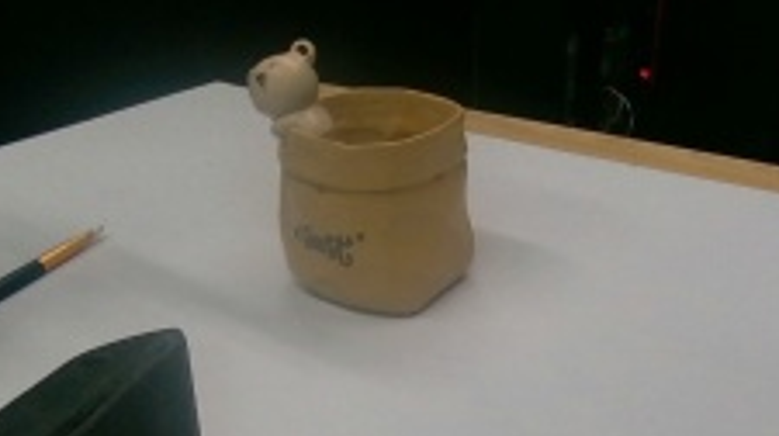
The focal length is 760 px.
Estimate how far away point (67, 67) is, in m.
1.15
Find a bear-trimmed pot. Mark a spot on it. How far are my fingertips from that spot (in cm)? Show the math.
Where the fingertips would meet: pixel (556, 369), depth: about 11.2 cm
Bear-trimmed pot: pixel (372, 205), depth: about 29.0 cm
Forward = object depth - fingertip depth = 29.0 - 11.2 = 17.8 cm
Right of the fingertips: about -5.7 cm
Down from the fingertips: about -5.2 cm
Straight-line distance = sqrt(forward^2 + right^2 + down^2) = sqrt(17.8^2 + (-5.7)^2 + (-5.2)^2) = 19.4 cm
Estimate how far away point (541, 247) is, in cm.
37.2
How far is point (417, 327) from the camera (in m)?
0.31
